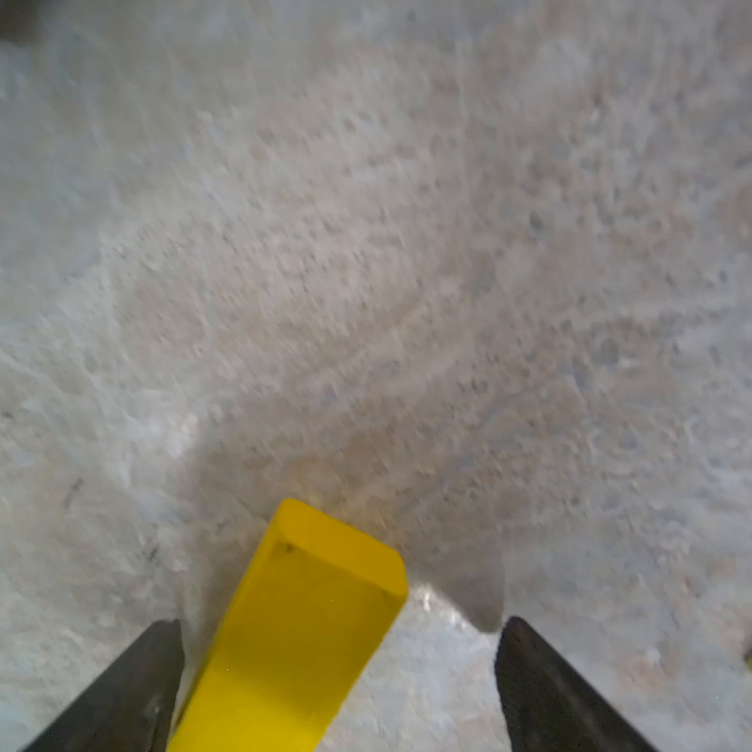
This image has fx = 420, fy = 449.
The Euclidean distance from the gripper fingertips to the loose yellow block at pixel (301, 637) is 17mm.
